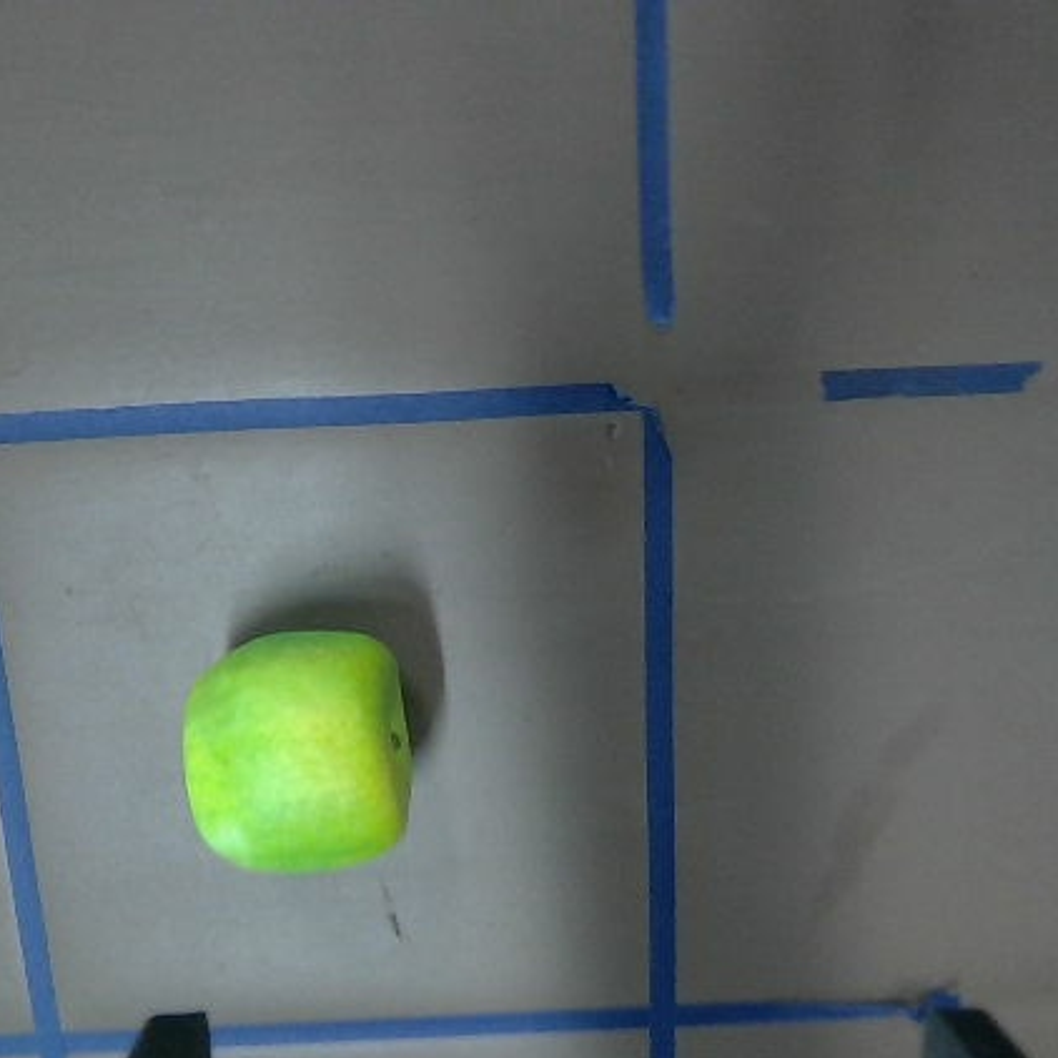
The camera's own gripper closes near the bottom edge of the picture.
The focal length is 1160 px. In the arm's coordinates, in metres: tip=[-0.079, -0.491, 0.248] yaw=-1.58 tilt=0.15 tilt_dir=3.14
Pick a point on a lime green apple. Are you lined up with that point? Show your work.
Lime green apple: pixel (294, 740)
Spot straight below the gripper: (517, 586)
Gap right in the picture ≈ -0.069 m
Gap up in the picture ≈ -0.031 m
Picture right, in the arm's axes = (cos(yaw), sin(yaw)) = (cos(-1.58), sin(-1.58)) = (-0.009, -1.000)
Picture up, in the arm's axes = (-sin(yaw), cos(yaw)) = (1.000, -0.009)
Move = gap right · picture right + gap up · picture up = -0.069 · (-0.009, -1.000) + (-0.031) · (1.000, -0.009) = (-0.030, 0.069) m
Goal = tip + move = (-0.079, -0.491) + (-0.030, 0.069) = (-0.109, -0.422) m
Length of the move = √((-0.030)² + 0.069²) = 0.075 m
Lined up (within 0.02 m)? 0.075 ≥ 0.02, so no
